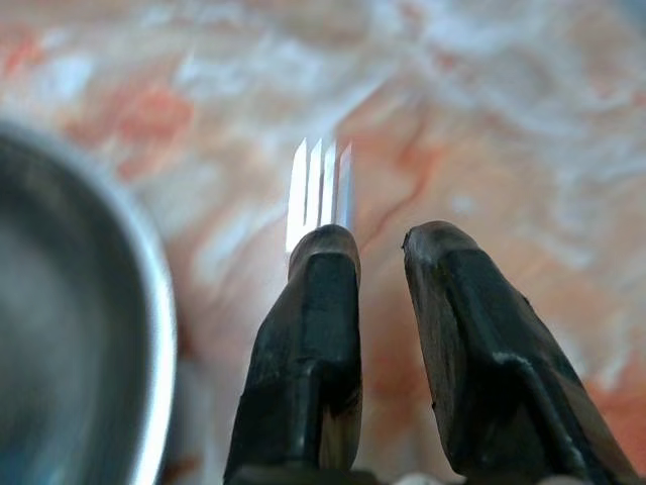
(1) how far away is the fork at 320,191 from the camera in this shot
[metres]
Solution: ~0.16 m.
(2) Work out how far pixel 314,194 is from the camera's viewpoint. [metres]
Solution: ~0.16 m.
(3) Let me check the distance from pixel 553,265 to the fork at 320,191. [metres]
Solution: ~0.10 m.
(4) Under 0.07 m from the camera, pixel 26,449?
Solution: No.
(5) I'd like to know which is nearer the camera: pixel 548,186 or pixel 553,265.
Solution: Pixel 553,265.
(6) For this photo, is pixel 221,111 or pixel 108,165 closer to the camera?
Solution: Pixel 108,165.
